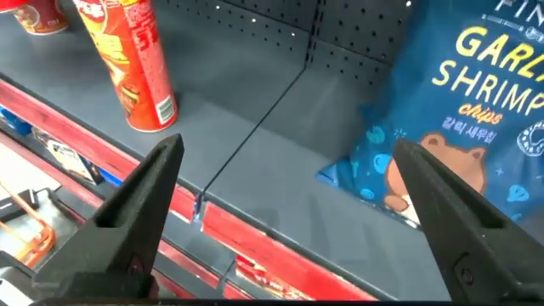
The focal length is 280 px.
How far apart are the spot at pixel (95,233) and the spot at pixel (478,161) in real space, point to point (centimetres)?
29 cm.
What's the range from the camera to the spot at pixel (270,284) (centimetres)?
57 cm.
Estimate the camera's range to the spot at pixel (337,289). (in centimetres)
29 cm.
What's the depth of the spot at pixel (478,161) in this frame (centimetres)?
25 cm.
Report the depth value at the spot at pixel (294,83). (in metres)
0.44 m.
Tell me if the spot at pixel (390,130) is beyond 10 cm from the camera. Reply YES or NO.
YES.
